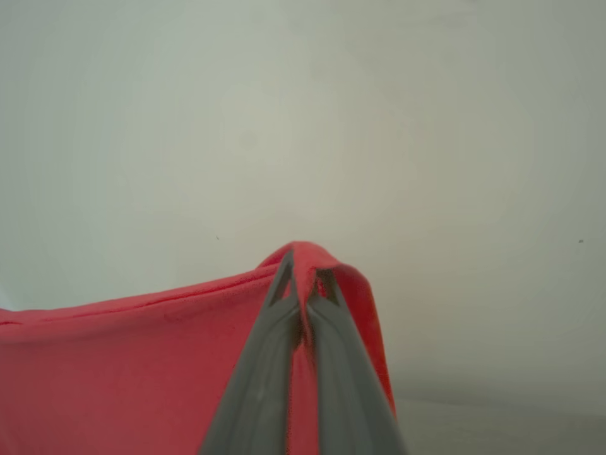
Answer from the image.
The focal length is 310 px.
From this vantage point, how far off is the spot at 115,109? Give it in mm. Roughly is fine. Reply in plain English.
=> By my estimate, the spot at 115,109 is 606 millimetres from the camera.
Looking at this photo, would you say the spot at 285,43 is nearer to the camera than the spot at 535,145?
=> no
Please tell me whether the spot at 22,253 or the spot at 133,63 is farther from the camera. Reply in plain English.
=> Between the spot at 133,63 and the spot at 22,253, the one that lies farther from the camera is the spot at 22,253.
